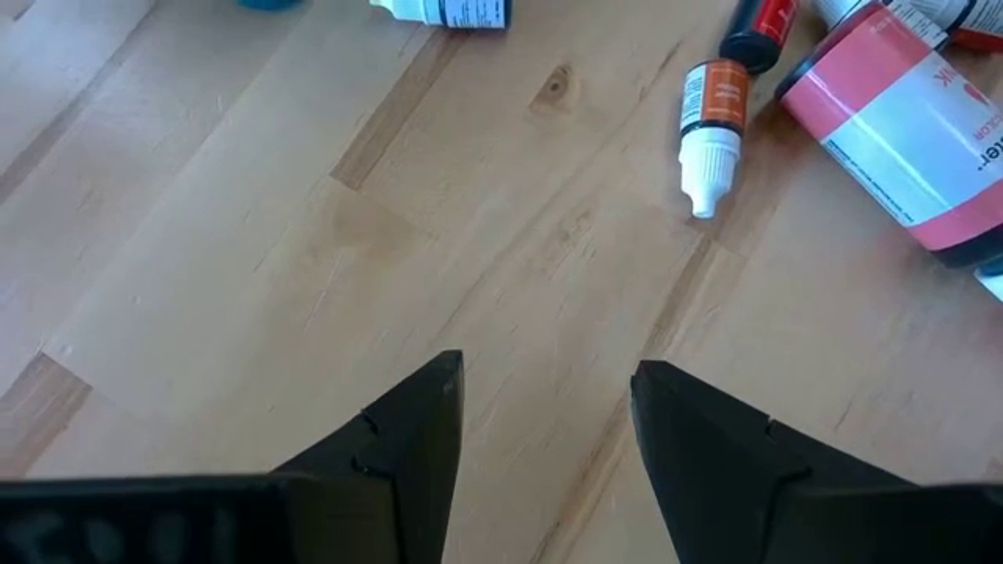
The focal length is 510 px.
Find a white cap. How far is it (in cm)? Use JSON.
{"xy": [712, 143], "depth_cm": 15.1}
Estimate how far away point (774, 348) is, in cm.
15.5
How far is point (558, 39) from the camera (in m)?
0.177
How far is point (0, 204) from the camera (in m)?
0.168
